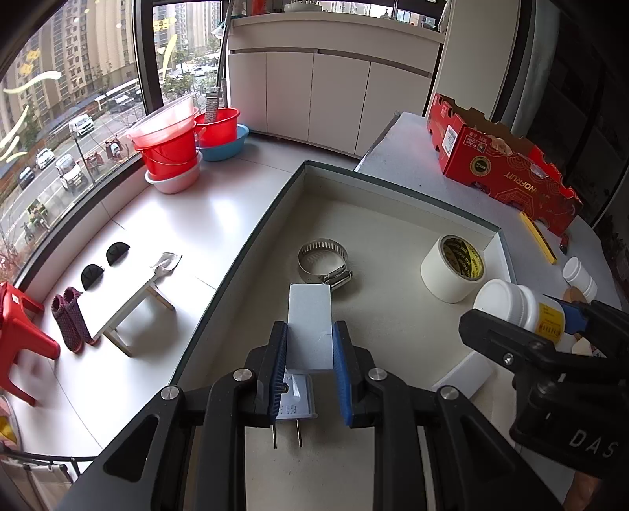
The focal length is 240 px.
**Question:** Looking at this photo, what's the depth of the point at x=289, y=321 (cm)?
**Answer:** 11.9

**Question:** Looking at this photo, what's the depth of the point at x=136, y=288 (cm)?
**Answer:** 52.9

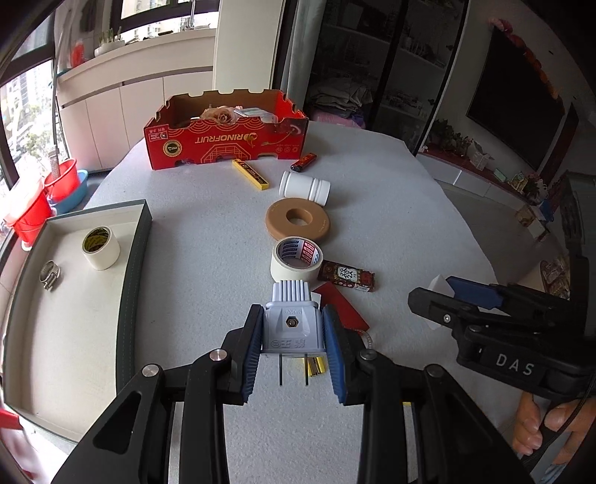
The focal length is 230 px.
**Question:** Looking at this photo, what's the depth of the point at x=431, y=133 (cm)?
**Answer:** 141.8

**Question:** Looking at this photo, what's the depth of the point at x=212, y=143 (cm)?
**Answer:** 34.2

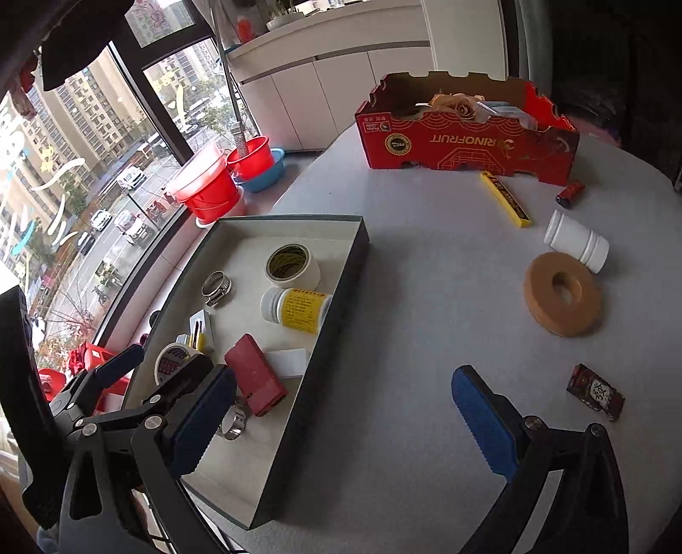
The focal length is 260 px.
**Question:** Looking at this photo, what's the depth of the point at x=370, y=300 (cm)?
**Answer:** 23.2

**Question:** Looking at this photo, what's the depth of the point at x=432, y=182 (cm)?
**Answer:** 29.7

